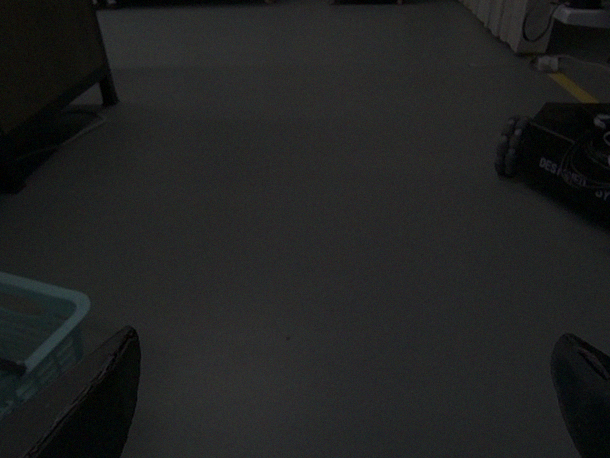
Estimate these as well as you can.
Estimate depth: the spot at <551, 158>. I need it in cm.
112.0 cm

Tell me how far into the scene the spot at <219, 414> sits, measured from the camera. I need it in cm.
72.4 cm

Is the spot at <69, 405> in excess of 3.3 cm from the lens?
Yes

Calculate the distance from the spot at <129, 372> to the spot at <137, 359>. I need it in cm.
0.4 cm

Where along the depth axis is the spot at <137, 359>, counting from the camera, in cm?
9.7 cm

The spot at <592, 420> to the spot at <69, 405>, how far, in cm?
8.7 cm

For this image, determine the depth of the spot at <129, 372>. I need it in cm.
9.3 cm

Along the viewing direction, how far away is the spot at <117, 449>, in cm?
8.8 cm

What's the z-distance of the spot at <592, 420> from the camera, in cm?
8.7 cm

